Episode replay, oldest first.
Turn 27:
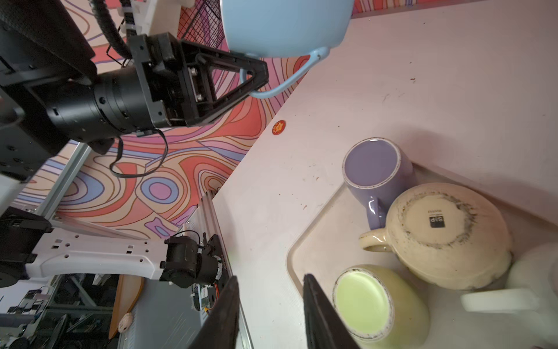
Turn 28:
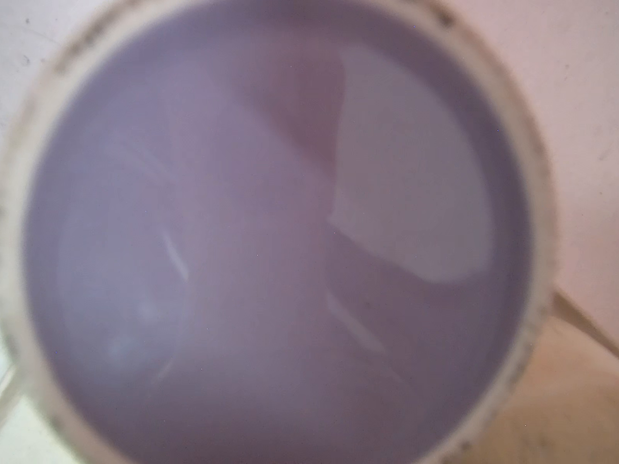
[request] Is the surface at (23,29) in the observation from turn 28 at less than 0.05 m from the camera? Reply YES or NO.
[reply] NO.
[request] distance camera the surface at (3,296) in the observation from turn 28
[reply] The estimated depth of the surface at (3,296) in the observation from turn 28 from the camera is 0.093 m.
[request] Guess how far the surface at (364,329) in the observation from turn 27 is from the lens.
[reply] Relative to the camera, the surface at (364,329) in the observation from turn 27 sits at a depth of 0.179 m.
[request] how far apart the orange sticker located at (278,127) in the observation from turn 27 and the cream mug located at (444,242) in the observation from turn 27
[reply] As the crow flies, the orange sticker located at (278,127) in the observation from turn 27 to the cream mug located at (444,242) in the observation from turn 27 is 0.484 m.
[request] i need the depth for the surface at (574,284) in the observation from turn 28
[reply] The z-distance from the camera to the surface at (574,284) in the observation from turn 28 is 0.155 m.
